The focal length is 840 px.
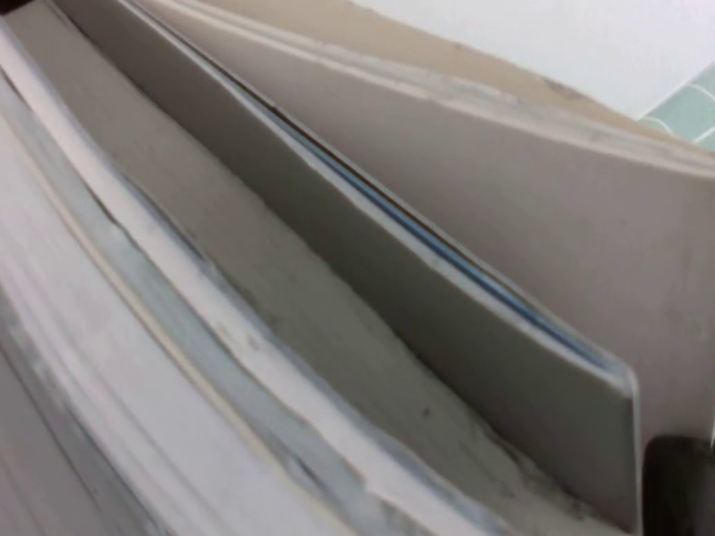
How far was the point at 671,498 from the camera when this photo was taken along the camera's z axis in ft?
0.318

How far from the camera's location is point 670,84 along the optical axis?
22.53 inches

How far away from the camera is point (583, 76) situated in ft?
1.638

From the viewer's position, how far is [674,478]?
100 millimetres

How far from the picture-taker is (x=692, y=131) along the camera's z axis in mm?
565

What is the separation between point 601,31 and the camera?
0.484 meters

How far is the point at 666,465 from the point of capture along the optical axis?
104 mm
